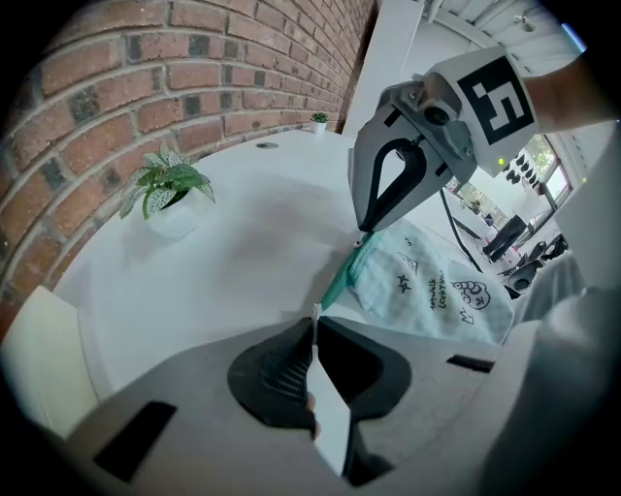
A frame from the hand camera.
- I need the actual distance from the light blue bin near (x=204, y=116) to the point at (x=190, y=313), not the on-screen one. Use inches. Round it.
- I don't see any light blue bin in this image.
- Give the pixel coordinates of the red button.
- No red button in view, so I can't say.
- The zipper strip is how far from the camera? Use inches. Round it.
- 5 inches
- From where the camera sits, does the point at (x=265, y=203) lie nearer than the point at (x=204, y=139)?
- Yes
